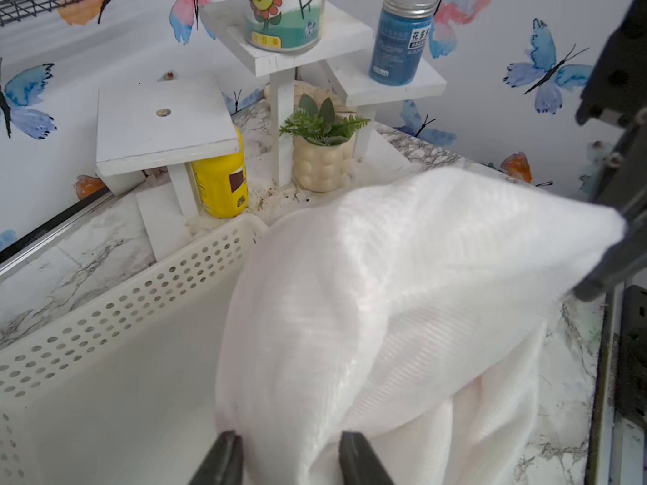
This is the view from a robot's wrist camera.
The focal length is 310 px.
(1) Camera view: the white perforated basket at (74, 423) left or right of the gripper?
Solution: Left
(2) Camera view: the small potted plant left or right of the gripper?
Solution: Right
(3) how far ahead of the gripper tips is the white perforated basket along its axis
Round it.
Solution: 6 in
(4) Checking: how far is the small potted plant from my camera right now? Round it.
Solution: 17 in
(5) For alignment with the small potted plant, how much vertical motion in the tool frame does the gripper need? Round it.
Solution: 2 in up
